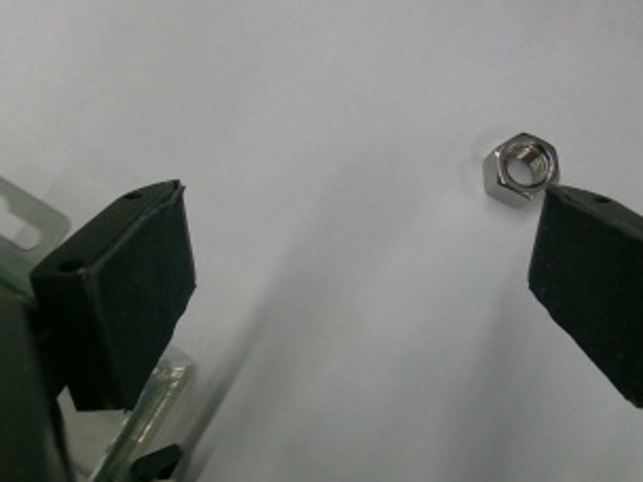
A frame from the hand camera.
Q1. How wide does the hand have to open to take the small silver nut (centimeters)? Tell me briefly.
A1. 2.5 cm wide.

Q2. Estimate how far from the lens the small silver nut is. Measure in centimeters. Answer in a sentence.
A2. It's about 14.9 cm away.

